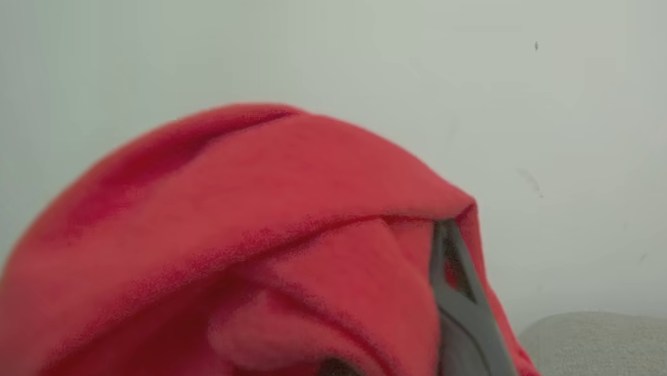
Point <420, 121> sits 59.1 centimeters from the camera.
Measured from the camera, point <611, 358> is 38.4 centimeters away.
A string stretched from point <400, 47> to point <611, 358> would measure 40.9 centimeters.
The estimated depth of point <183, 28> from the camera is 66.6 centimeters.
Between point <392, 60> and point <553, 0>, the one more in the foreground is point <553, 0>.
